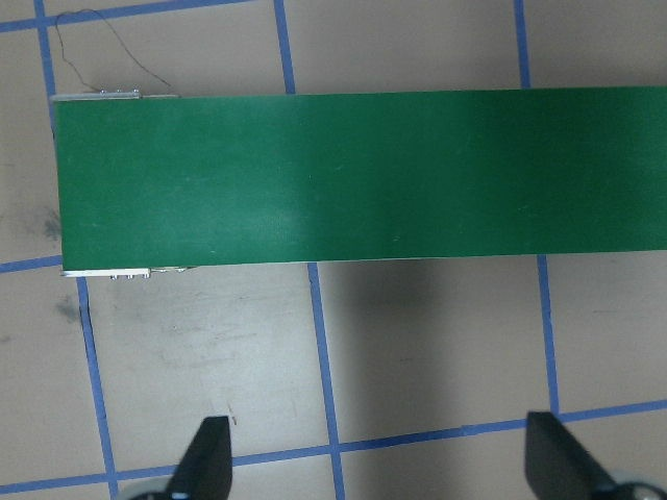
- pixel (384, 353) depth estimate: 516 mm
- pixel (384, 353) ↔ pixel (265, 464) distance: 176 mm
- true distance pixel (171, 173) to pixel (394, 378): 307 mm
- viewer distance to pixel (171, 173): 433 mm
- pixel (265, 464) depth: 522 mm
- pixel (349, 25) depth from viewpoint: 495 mm
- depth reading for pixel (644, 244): 442 mm
